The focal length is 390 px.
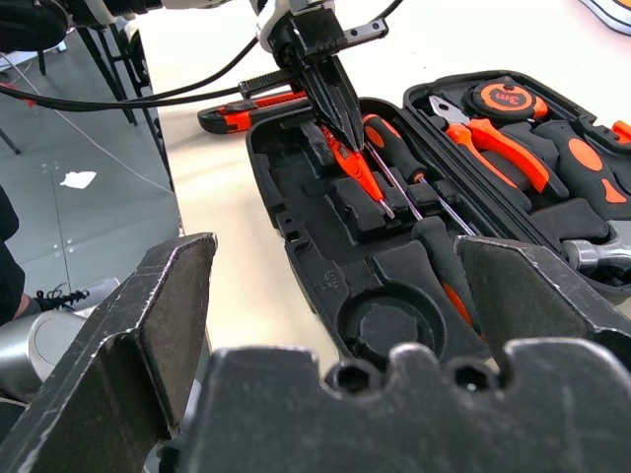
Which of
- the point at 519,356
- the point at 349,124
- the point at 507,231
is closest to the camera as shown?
the point at 519,356

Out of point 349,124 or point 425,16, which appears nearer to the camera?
point 349,124

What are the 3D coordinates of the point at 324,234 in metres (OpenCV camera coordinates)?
(0.008, 0.000, 0.277)

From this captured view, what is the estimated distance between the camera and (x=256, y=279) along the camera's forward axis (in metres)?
0.26

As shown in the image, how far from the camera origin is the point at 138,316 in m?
0.06

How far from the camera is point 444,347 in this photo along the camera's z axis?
20.3cm

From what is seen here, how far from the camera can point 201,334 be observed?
87mm

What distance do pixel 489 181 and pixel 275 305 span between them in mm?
173

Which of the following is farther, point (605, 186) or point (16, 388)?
point (16, 388)

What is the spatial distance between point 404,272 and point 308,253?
0.195 feet

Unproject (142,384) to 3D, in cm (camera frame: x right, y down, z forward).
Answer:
(-2.8, 2.5, 6.3)

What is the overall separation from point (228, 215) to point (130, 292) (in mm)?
239

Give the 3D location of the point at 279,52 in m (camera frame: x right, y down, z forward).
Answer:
(-0.026, -0.138, 0.298)

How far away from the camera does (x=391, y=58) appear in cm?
46.9

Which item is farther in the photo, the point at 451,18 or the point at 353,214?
the point at 451,18

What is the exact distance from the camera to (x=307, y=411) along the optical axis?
0.04 m

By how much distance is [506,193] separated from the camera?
0.27 m

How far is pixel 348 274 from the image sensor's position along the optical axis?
0.24m

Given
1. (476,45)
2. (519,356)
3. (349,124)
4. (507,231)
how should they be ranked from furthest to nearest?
(476,45) → (349,124) → (507,231) → (519,356)

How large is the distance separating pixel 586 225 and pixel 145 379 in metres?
0.29

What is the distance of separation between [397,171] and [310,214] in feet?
0.25

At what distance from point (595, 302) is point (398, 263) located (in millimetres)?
177

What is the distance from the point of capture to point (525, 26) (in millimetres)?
535
